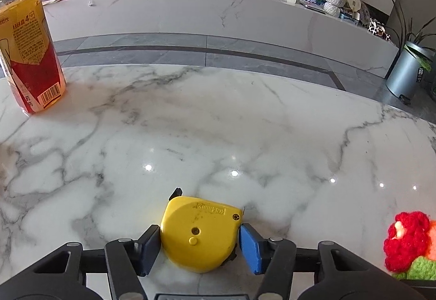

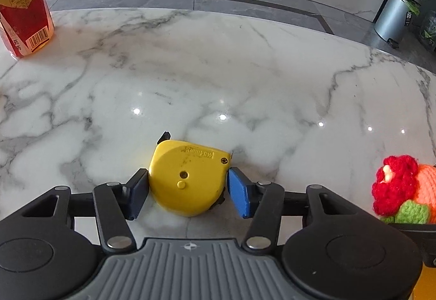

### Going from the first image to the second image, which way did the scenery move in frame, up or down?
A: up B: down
A: up

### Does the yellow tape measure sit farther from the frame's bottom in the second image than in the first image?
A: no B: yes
B: yes

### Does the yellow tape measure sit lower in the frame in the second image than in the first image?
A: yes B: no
B: no

